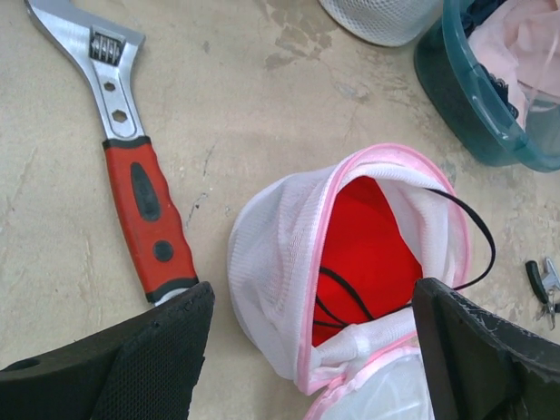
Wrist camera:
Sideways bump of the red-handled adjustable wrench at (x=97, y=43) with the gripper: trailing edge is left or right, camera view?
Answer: right
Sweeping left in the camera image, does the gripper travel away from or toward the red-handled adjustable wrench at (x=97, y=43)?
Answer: toward
